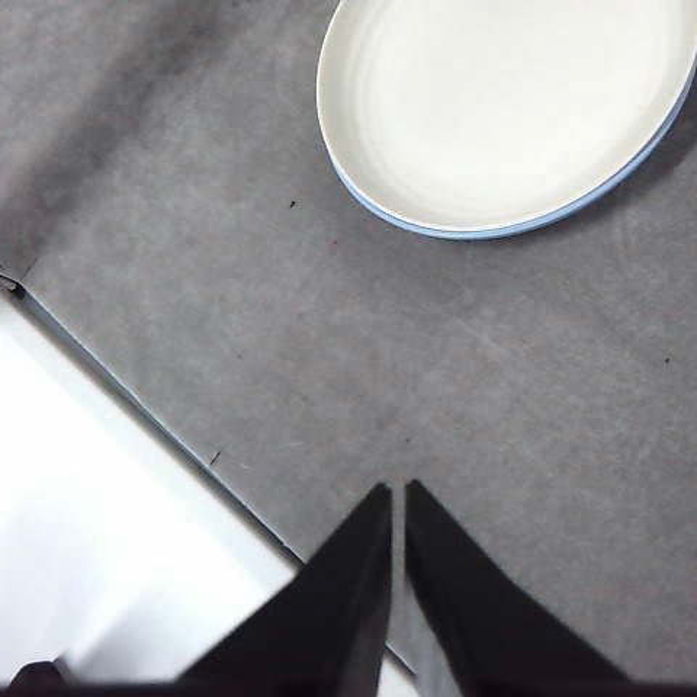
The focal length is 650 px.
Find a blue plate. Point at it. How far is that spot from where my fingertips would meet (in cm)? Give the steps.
Where the fingertips would meet: pixel (400, 503), depth ≈ 12.3 cm
Blue plate: pixel (414, 222), depth ≈ 33.6 cm
Ahead = object depth − fingertip depth = 33.6 − 12.3 = 21.3 cm
Right of the fingertips ≈ 0.9 cm
Down from the fingertips ≈ -9.3 cm
Total distance = √(ahead² + right² + down²) = √(21.3² + 0.9² + (-9.3)²) = 23.3 cm
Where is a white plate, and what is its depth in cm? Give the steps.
Position in the image: (506, 105)
Edge pixels: (318, 119), (673, 119)
Apparent size = 673 − 318 = 355 px
Physical size ≈ 18.7 cm
Distance = focal length × physical size / apparent size = 650 × 18.7 / 355 = 34.2 cm
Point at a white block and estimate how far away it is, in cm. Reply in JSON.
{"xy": [48, 495], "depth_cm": 39.7}
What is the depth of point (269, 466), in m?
0.352
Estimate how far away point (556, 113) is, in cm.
34.5
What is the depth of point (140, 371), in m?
0.403
